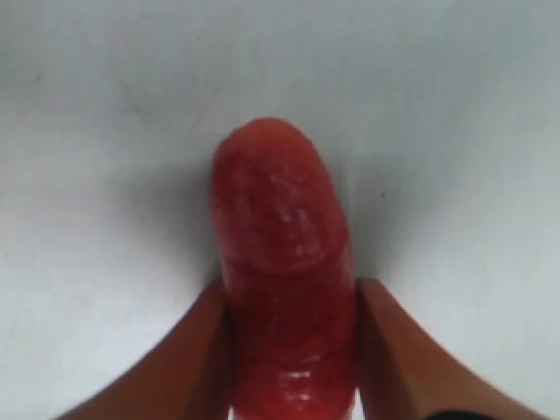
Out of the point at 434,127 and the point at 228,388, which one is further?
the point at 434,127

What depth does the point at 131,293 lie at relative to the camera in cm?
12.2

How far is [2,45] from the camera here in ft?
0.335

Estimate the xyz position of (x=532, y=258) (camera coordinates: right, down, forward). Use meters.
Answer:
(0.066, 0.013, 0.129)

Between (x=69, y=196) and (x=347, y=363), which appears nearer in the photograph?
(x=347, y=363)

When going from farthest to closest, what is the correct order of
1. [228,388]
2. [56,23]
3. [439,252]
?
[439,252] → [56,23] → [228,388]

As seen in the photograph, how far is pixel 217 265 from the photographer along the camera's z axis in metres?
0.124

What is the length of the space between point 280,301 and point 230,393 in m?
0.027

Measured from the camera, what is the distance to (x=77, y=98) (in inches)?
4.19

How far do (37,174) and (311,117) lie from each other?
0.063m

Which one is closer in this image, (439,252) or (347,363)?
(347,363)

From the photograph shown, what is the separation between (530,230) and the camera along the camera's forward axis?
0.414ft

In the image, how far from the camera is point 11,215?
114 mm

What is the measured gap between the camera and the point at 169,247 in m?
0.119

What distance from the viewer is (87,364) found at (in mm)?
130

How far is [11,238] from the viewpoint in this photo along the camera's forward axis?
0.116 m

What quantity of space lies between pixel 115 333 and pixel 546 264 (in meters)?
0.112

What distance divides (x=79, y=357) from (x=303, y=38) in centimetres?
9.7

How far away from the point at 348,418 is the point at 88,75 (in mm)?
85

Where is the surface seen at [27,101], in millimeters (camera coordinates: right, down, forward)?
(-54, -23, 106)

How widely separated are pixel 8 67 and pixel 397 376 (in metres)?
0.097

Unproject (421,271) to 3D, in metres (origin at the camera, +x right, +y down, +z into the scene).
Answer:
(0.036, 0.016, 0.126)

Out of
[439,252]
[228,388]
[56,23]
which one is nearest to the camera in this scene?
[228,388]
